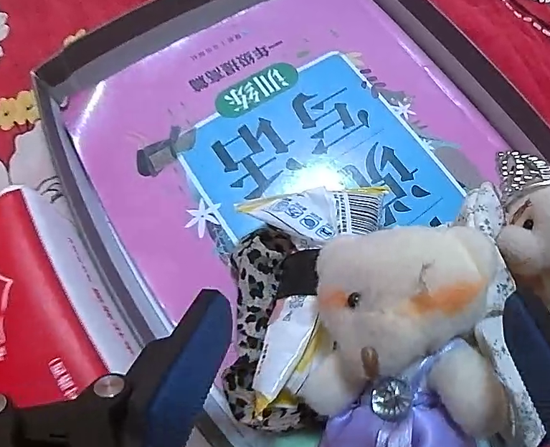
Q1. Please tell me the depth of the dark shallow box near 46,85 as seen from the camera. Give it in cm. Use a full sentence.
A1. Seen from the camera, the dark shallow box near 46,85 lies at a depth of 21.7 cm.

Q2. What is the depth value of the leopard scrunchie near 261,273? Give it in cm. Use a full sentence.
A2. Looking through the camera, the leopard scrunchie near 261,273 is about 18.3 cm away.

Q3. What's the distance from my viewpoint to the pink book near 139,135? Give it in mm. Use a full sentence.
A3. Along the camera's viewing axis, the pink book near 139,135 is 229 mm out.

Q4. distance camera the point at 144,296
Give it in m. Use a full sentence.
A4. The camera sees the point at 144,296 at a depth of 0.203 m.

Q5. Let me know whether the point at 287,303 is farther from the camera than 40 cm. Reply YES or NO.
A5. NO

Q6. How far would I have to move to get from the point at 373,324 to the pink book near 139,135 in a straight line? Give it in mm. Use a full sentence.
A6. The straight-line distance between the point at 373,324 and the pink book near 139,135 is 167 mm.

